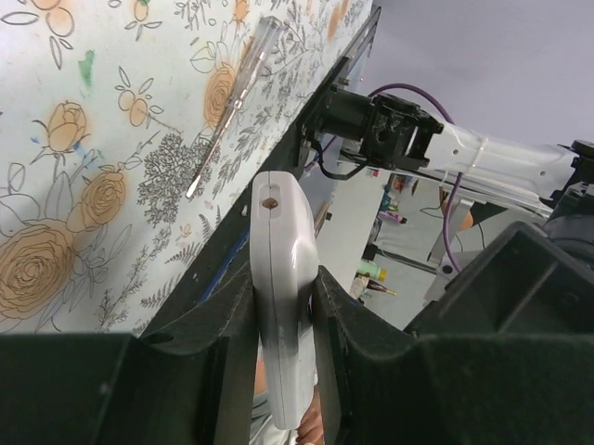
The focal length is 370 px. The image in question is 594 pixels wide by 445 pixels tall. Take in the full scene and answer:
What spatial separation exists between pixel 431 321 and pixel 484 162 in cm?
39.3

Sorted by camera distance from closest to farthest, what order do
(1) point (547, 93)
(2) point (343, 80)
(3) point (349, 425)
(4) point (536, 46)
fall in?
(3) point (349, 425) < (2) point (343, 80) < (4) point (536, 46) < (1) point (547, 93)

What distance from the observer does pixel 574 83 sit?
2.029 ft

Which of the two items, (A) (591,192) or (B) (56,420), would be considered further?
(A) (591,192)

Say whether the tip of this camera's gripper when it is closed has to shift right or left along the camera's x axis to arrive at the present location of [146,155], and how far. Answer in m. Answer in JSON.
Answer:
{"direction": "left", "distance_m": 0.071}

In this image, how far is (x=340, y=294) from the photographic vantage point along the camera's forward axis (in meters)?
0.104

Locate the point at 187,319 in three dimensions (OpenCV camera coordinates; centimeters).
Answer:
(-2.4, 2.2, 8.6)

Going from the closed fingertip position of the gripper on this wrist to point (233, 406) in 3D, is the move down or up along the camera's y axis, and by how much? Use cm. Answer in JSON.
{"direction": "down", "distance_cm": 2.1}

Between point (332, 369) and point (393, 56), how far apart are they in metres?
0.752

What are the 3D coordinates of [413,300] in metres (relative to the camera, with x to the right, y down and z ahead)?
(0.998, 0.605, 2.928)

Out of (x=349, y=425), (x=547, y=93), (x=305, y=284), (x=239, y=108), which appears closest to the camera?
(x=349, y=425)

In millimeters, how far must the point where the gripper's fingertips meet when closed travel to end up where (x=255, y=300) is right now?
32

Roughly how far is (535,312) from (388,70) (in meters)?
0.680

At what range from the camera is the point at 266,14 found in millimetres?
252

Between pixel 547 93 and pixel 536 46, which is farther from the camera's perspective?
pixel 547 93

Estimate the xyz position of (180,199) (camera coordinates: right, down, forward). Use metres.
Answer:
(-0.069, -0.017, 0.230)

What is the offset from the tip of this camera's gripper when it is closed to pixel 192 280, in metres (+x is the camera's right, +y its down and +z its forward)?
(-0.078, 0.027, 0.150)

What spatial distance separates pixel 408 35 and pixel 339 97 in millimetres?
302

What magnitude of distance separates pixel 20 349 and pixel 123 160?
0.497ft

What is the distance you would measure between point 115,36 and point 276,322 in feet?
0.407

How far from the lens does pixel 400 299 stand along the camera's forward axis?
115.49 inches

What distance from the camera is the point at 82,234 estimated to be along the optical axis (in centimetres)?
15.9

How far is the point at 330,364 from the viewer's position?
0.079 meters

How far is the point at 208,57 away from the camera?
0.204 m

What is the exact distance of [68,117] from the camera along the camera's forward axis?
0.434ft

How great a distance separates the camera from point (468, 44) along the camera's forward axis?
0.638 m

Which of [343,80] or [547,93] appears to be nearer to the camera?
[343,80]
